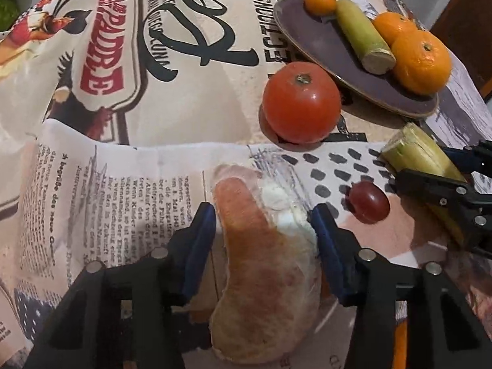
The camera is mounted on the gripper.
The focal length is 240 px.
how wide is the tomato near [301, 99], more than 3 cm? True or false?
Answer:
true
